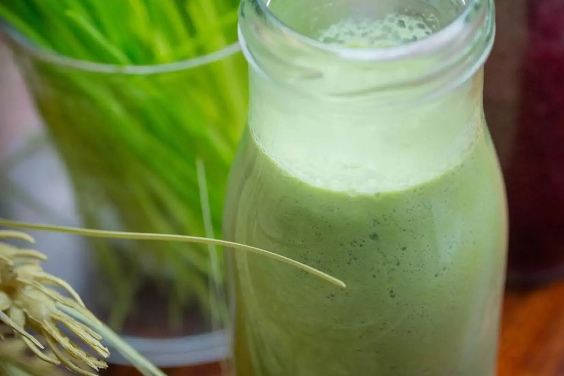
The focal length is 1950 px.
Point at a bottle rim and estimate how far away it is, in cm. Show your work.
Pixel: (316, 54)
Opposite edges: (241, 7), (490, 1)
Apparent span = √((490 − 241)² + (7 − 1)²) = 249 px
Physical span ≈ 4.8 cm
Depth = focal length × physical span ÷ apparent span = 1950 × 4.8 ÷ 249 = 37.6 cm
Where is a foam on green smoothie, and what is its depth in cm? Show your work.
Pixel: (362, 127)
Opposite edges: (252, 129), (479, 116)
Apparent span = √((479 − 252)² + (129 − 116)²) = 227 px
Physical span ≈ 4.5 cm
Depth = focal length × physical span ÷ apparent span = 1950 × 4.5 ÷ 227 = 38.7 cm
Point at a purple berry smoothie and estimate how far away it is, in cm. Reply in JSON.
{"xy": [561, 63], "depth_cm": 45.8}
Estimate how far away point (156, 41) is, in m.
0.442
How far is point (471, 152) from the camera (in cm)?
39.6
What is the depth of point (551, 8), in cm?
45.1
